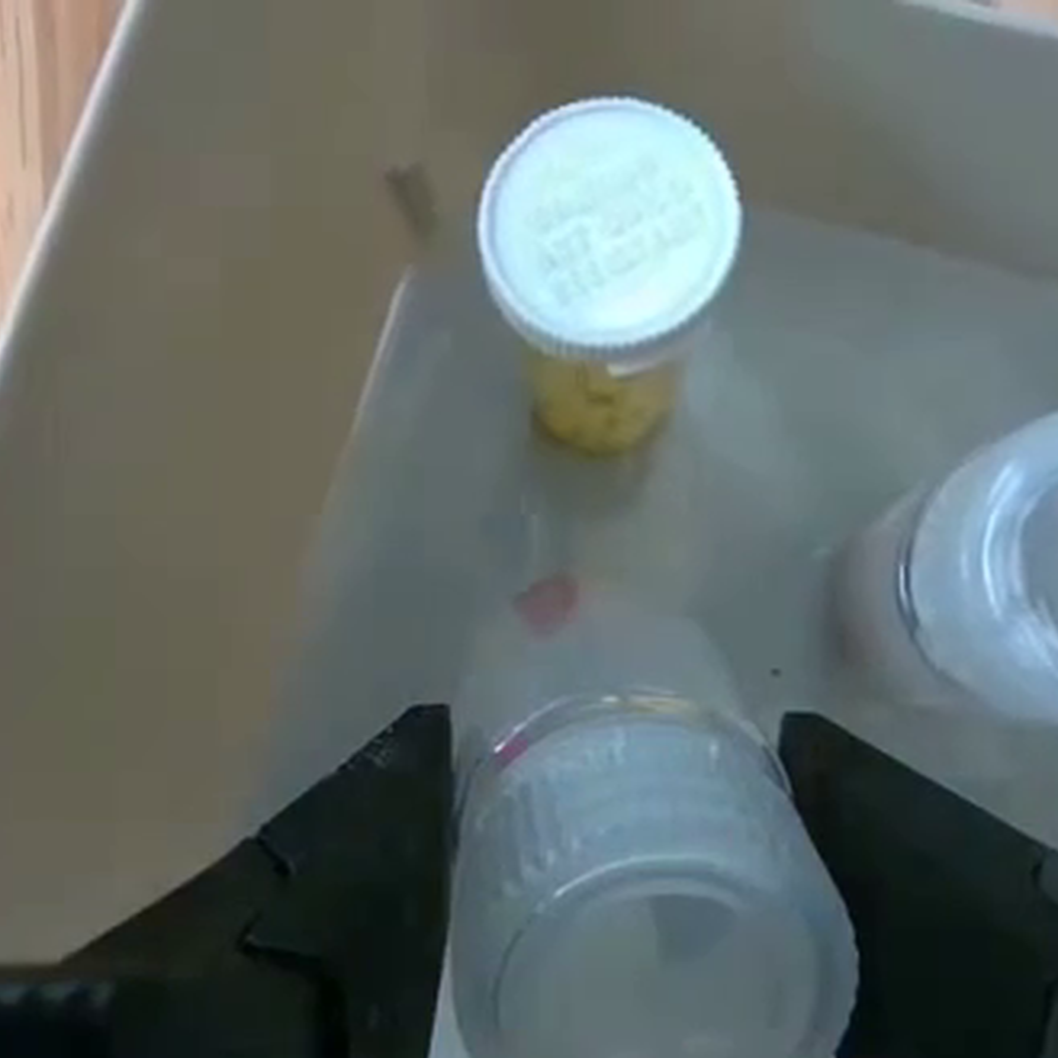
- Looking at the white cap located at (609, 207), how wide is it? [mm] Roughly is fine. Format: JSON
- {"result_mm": 26}
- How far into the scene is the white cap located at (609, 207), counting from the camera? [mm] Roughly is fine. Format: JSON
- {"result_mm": 103}
